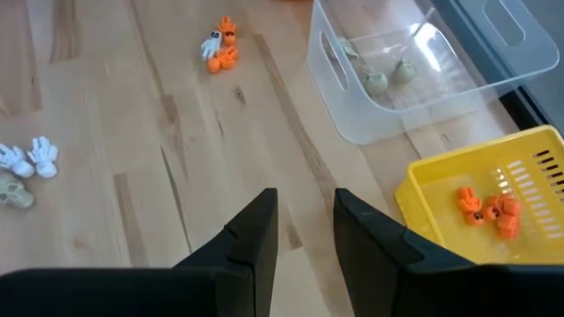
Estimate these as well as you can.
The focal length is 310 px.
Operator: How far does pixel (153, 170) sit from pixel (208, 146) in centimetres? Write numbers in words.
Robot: Five centimetres
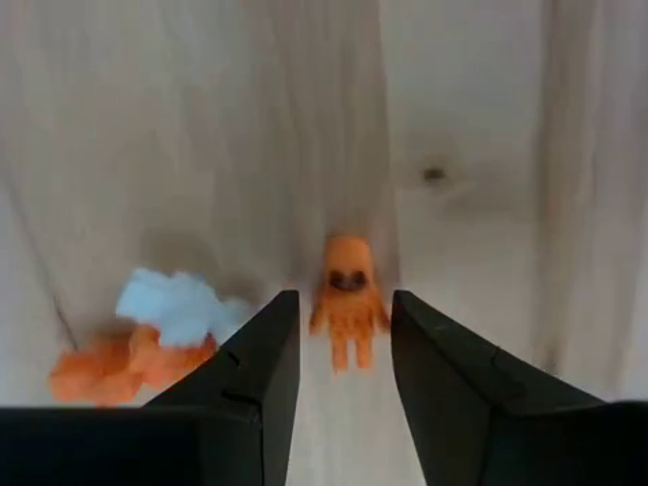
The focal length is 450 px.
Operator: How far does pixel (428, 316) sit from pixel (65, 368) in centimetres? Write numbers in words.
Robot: Nine centimetres
